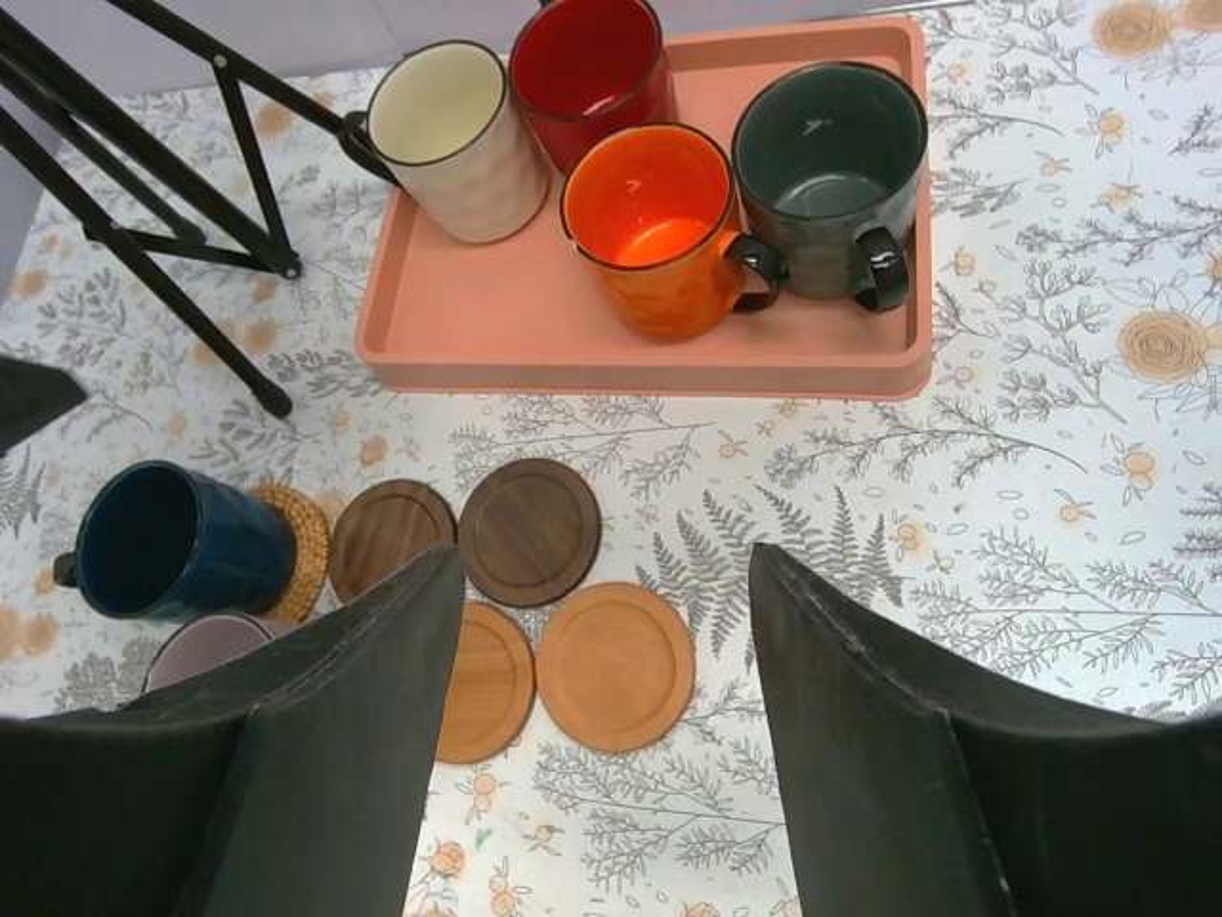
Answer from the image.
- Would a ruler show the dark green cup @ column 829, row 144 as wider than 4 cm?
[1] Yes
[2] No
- [1] Yes
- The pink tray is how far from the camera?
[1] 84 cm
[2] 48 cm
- [2] 48 cm
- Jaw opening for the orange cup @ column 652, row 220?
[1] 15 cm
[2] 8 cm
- [2] 8 cm
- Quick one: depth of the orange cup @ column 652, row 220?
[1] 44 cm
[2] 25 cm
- [1] 44 cm
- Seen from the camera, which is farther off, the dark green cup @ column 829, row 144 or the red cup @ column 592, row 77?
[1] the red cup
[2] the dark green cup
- [1] the red cup
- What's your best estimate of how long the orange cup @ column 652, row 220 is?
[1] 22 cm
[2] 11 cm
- [2] 11 cm
